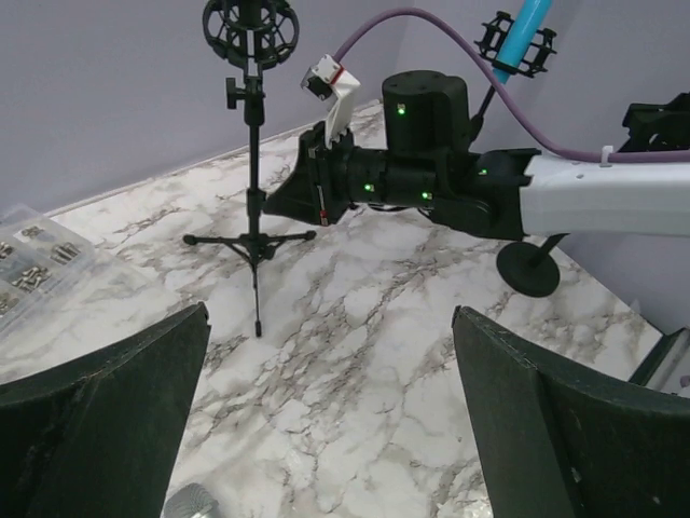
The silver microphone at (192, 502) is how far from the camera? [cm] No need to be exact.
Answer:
Roughly 40 centimetres.
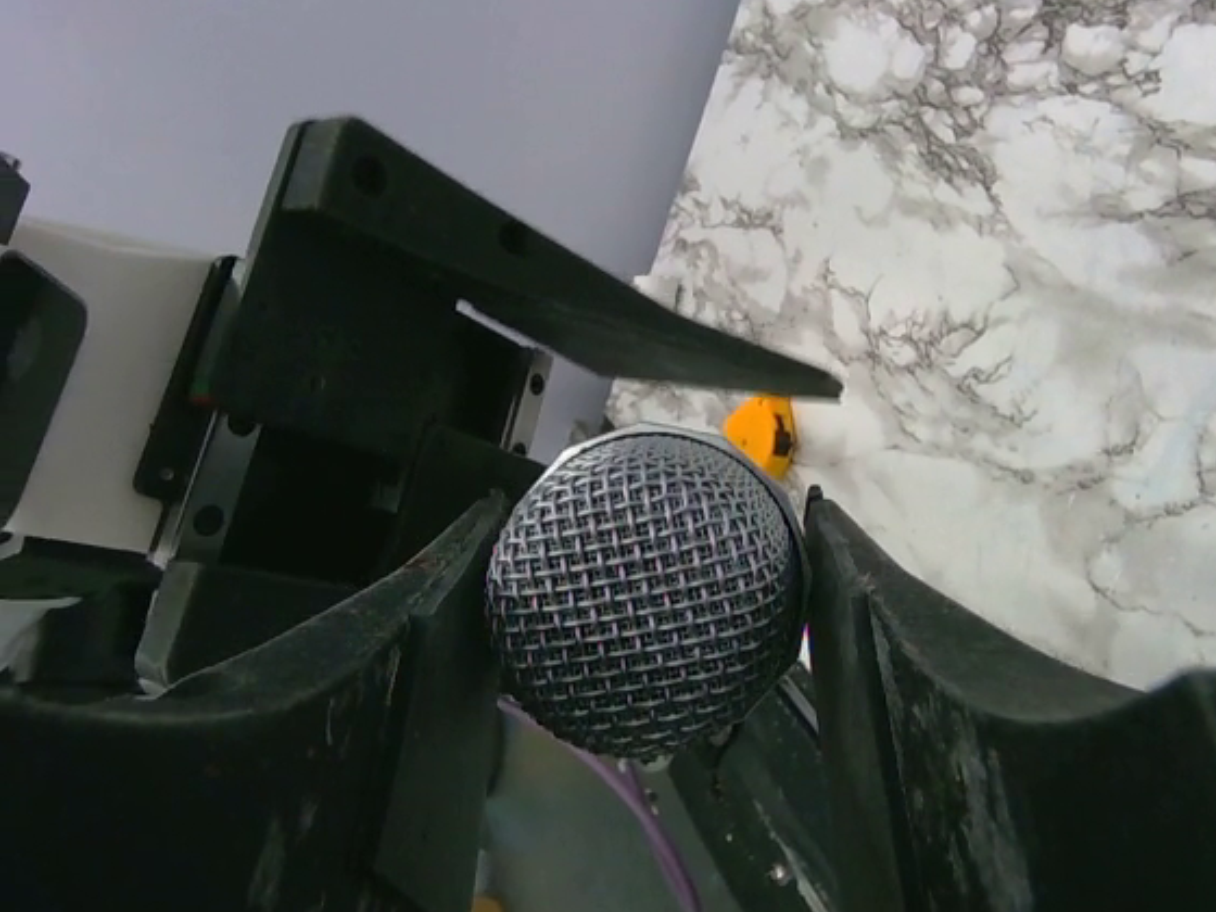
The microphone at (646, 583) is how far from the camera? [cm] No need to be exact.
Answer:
Roughly 11 centimetres.
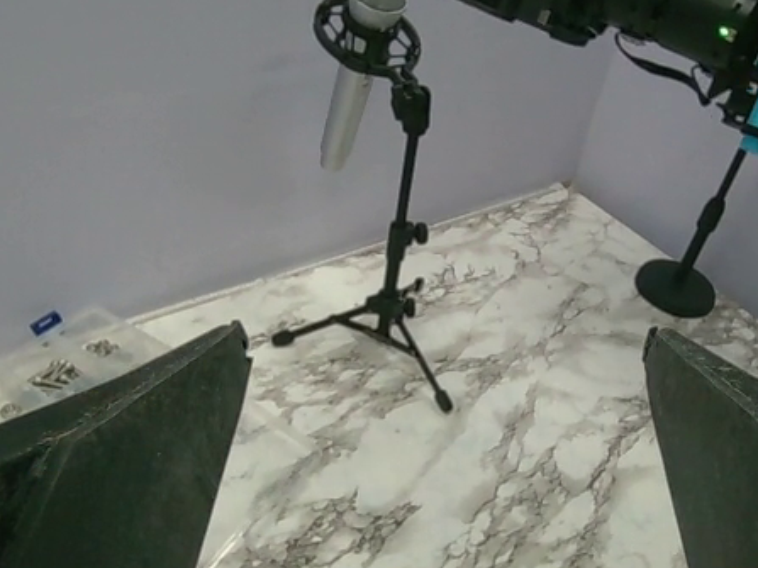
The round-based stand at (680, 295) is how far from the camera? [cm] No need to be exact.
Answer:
Roughly 89 centimetres.
